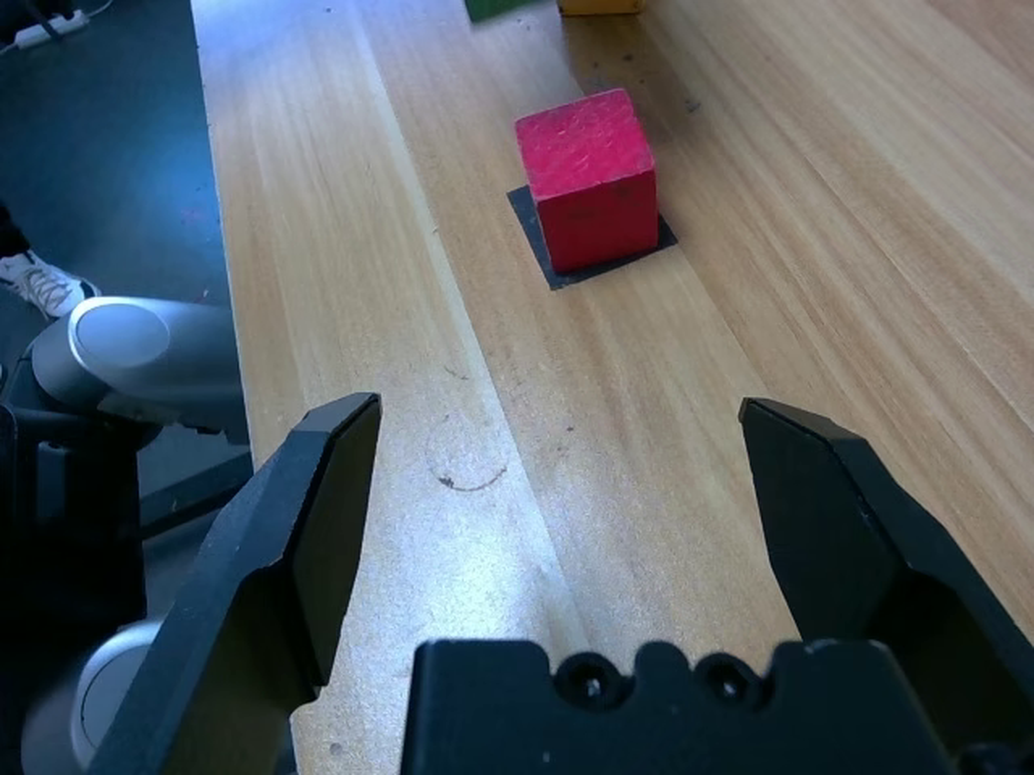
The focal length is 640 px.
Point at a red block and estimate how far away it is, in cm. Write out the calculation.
Position in the image: (587, 157)
Edges: (571, 103), (615, 257)
Size in the image = √((615 − 571)² + (257 − 103)²) = 160 px
Real size ≈ 5.3 cm
Distance = focal length × real size ÷ size in the image = 640 × 5.3 ÷ 160 = 21.2 cm
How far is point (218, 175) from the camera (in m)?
0.30
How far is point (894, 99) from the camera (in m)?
0.23
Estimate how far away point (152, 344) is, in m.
0.43
